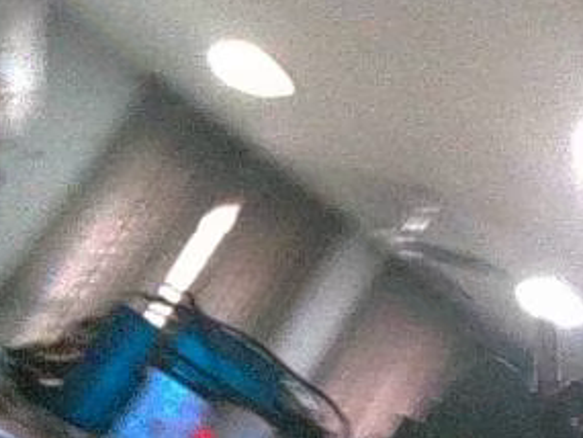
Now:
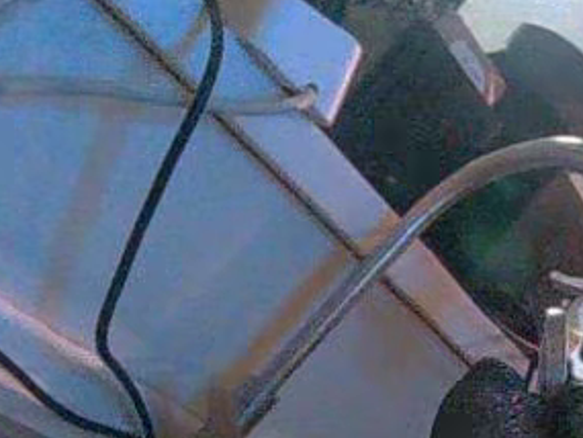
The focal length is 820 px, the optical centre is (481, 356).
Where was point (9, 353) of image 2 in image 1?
out of view
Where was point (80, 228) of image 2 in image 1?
out of view
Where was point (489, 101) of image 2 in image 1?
out of view
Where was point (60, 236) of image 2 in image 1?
out of view
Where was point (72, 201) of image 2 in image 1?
out of view
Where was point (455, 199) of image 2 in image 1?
out of view
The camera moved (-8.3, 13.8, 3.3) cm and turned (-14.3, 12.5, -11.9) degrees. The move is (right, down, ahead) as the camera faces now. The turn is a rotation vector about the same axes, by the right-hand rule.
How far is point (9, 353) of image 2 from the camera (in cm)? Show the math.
In image 1: out of view, so can't triangulate
Depth ≈ 46.0 cm
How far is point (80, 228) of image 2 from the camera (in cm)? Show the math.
In image 1: out of view, so can't triangulate
Depth ≈ 46.9 cm
